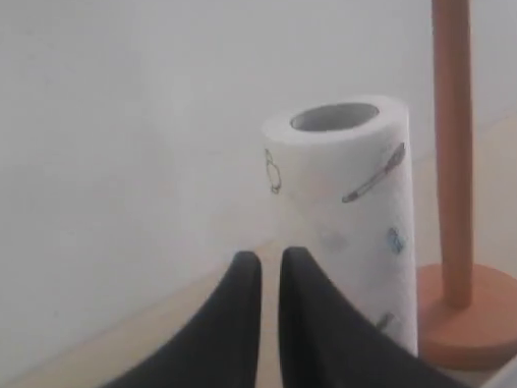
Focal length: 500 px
Relative to my fingers, the roll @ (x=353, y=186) is on my right.
The roll lies ahead of the gripper tips, along the gripper axis, by twelve centimetres.
